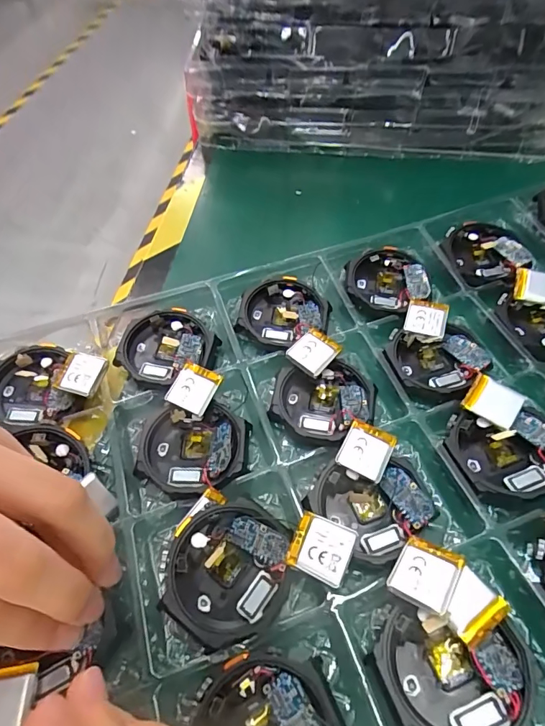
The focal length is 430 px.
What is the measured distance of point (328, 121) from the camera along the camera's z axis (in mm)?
337

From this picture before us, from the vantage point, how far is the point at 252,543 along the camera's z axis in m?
0.176

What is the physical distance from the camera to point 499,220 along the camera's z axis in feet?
0.927

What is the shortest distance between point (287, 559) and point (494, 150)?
1.171 ft

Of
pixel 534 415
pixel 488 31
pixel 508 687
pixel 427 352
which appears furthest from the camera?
pixel 488 31

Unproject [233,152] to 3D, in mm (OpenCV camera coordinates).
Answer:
(-34, -184, 373)

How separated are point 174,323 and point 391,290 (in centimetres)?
13.3

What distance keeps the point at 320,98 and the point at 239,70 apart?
0.209ft

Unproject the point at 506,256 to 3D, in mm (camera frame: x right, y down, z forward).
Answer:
(147, -67, 266)

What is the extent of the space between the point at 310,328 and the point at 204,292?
0.067m

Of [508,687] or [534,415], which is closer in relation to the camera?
[508,687]

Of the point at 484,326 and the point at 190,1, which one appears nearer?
the point at 484,326

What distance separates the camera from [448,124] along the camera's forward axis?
1.087ft

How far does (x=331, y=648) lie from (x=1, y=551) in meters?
0.120

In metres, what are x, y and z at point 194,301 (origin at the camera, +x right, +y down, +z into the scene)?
(-0.047, -0.037, 0.258)

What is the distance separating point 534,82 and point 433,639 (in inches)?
14.39

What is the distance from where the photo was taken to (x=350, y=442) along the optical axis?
0.641 feet

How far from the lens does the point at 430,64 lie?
297mm

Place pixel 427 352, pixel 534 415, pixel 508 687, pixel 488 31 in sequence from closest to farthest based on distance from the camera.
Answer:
pixel 508 687
pixel 534 415
pixel 427 352
pixel 488 31

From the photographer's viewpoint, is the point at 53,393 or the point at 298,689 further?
the point at 53,393

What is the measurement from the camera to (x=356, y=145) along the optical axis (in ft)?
1.153

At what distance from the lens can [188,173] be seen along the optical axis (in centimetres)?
160.9

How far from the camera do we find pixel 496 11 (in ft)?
0.928
